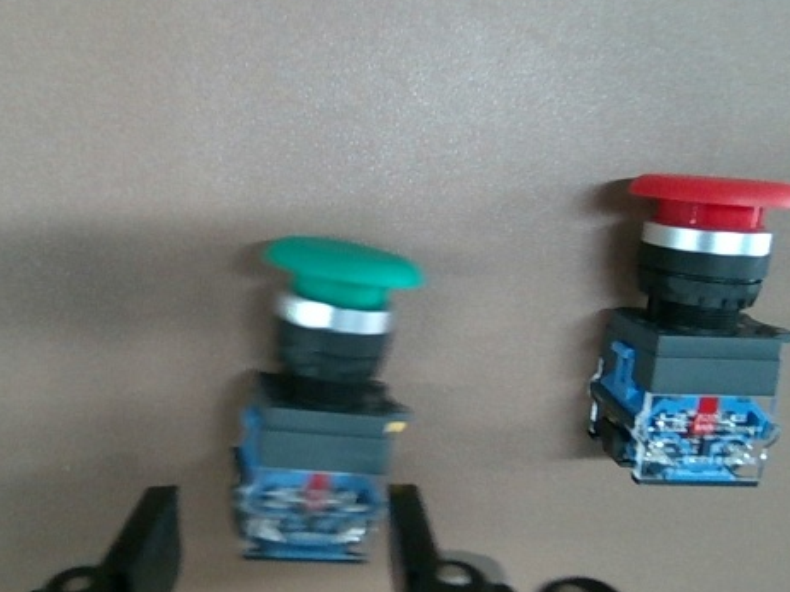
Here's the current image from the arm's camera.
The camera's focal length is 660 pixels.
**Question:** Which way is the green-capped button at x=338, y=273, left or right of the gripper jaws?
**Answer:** right

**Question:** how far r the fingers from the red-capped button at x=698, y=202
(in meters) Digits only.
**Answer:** 0.125

